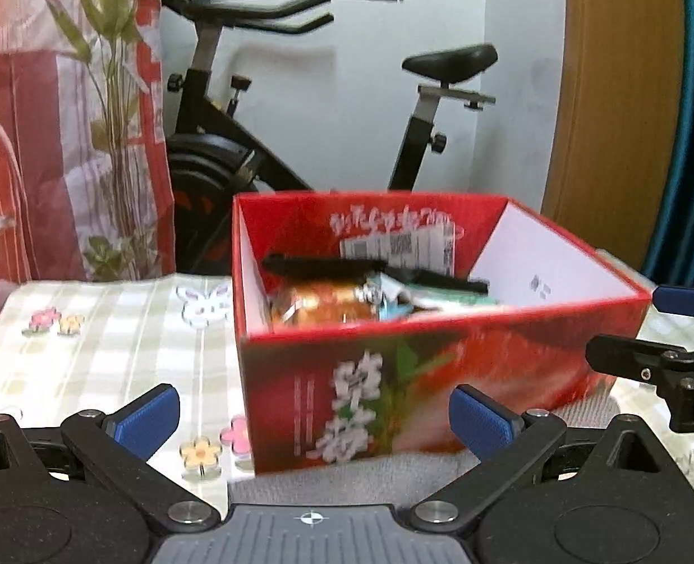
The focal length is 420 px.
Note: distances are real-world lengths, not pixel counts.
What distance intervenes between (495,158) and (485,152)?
2.82 inches

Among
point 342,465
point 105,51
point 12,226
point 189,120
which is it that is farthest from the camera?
point 189,120

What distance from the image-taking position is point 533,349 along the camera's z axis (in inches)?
9.72

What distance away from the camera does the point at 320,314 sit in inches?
12.82

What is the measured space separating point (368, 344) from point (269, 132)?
121.3cm

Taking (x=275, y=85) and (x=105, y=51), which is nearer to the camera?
(x=105, y=51)

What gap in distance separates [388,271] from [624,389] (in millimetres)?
280

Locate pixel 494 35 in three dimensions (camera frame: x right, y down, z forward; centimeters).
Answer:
(47.2, -76.2, 108.0)

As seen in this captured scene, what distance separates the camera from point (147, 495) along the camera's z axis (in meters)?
0.060

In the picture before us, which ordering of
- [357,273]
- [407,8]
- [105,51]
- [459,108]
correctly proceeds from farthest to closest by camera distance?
[459,108]
[407,8]
[105,51]
[357,273]

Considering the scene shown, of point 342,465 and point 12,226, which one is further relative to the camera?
point 12,226

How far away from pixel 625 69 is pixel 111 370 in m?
0.990

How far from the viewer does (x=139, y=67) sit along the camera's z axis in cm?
72.3

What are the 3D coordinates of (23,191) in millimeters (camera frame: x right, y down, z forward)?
(-443, -129, 441)

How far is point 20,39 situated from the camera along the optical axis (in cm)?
35.9

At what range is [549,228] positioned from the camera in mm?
391

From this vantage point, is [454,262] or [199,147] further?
[199,147]

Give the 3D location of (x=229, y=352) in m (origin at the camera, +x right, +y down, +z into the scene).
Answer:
(-0.111, 0.067, 0.381)

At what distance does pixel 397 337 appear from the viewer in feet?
0.703

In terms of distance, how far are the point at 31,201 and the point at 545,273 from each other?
2.164 feet

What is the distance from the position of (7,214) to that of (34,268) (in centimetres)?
10.8

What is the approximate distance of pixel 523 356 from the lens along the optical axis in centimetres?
24.7

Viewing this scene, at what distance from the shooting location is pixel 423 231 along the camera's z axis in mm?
446
